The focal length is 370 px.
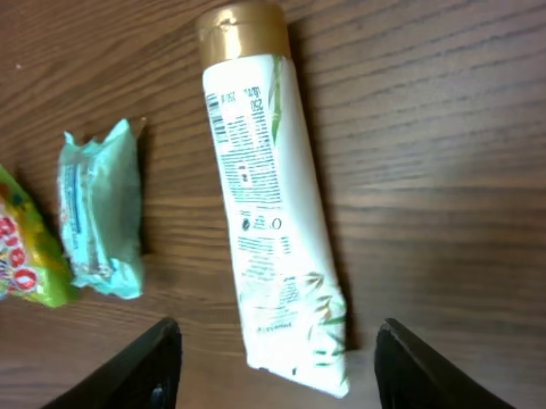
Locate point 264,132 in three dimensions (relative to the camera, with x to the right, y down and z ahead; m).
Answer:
(-0.004, -0.035, 0.180)

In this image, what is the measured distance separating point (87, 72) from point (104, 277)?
0.161m

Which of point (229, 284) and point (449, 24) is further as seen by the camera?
point (229, 284)

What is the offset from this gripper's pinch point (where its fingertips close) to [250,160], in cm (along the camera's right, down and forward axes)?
(-1.2, -5.6, 9.2)

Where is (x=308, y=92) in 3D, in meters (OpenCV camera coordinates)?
(0.020, -0.064, 0.209)

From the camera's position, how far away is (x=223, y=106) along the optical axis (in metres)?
0.184

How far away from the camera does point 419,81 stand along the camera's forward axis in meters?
0.182

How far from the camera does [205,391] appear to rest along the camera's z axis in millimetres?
276

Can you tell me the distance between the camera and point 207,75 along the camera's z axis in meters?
0.187

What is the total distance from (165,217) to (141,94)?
90 millimetres

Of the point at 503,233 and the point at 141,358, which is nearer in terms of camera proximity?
the point at 141,358

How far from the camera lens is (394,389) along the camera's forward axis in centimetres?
8.1

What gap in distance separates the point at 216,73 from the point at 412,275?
146 millimetres

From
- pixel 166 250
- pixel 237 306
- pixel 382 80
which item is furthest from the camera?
pixel 166 250

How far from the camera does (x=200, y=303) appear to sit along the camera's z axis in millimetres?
266

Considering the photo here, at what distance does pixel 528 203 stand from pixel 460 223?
3.0cm

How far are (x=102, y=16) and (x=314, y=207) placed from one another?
218mm

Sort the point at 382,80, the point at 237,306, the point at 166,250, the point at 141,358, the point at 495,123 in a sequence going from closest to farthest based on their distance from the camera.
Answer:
the point at 141,358 → the point at 495,123 → the point at 382,80 → the point at 237,306 → the point at 166,250

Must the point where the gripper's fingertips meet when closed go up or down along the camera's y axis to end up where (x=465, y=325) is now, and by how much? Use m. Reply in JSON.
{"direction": "down", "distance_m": 0.028}

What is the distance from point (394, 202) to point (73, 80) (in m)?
0.266

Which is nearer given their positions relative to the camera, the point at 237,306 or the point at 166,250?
the point at 237,306

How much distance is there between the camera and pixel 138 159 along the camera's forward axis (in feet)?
0.902

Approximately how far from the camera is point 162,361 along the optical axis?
0.083m

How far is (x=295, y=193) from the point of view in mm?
189

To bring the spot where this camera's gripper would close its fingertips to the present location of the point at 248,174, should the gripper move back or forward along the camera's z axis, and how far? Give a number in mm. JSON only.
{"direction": "forward", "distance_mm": 95}

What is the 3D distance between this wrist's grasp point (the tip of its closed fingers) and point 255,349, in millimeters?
138

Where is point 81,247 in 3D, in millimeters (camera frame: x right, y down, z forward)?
(-129, 29, 248)
